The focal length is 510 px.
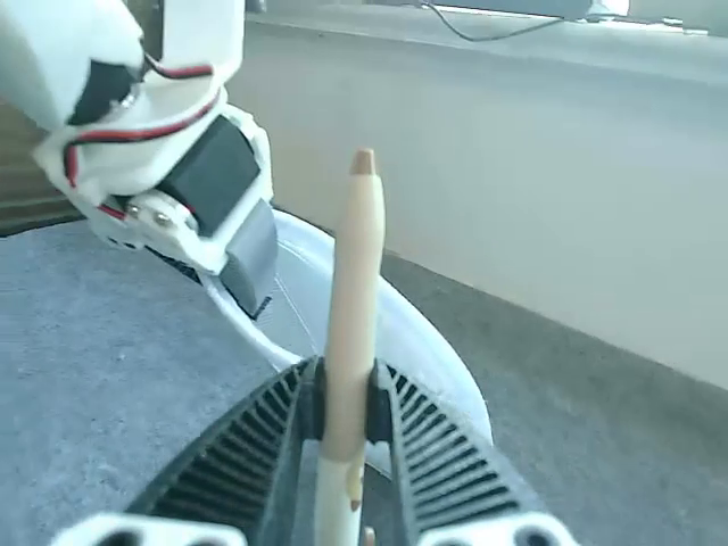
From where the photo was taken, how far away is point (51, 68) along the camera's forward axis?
0.134 meters

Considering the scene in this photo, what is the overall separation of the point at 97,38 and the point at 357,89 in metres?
0.495

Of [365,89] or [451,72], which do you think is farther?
[365,89]

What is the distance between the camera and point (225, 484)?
8.4 cm

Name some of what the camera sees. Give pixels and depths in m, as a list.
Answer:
- beige pen (354, 274): 0.120 m

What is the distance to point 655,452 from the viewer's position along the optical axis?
38.2 cm

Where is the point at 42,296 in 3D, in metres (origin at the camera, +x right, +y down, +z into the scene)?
(-0.325, 0.022, 0.499)

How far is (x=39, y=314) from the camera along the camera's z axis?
47.0cm

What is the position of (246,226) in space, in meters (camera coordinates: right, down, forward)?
(-0.048, -0.017, 0.188)

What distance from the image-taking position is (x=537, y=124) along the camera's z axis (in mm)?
486

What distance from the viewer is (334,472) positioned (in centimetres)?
12.5

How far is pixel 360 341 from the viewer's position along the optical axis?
0.122 metres

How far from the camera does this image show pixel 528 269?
0.546m

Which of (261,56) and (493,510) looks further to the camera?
(261,56)

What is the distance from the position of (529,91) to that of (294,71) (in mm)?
326

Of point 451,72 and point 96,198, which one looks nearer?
point 96,198

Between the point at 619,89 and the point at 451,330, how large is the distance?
0.258 meters

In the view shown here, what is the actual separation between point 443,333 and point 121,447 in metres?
0.289
